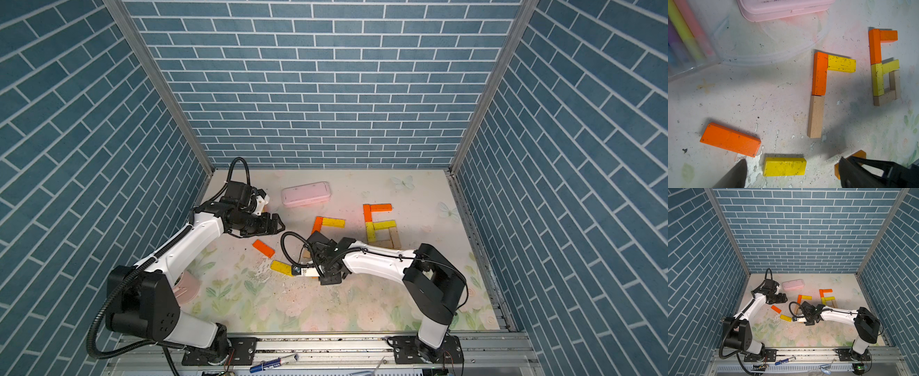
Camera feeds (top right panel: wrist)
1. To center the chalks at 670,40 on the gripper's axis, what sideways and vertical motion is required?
16.7cm to the left; 9.1cm up
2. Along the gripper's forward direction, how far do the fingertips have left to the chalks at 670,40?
10.0cm
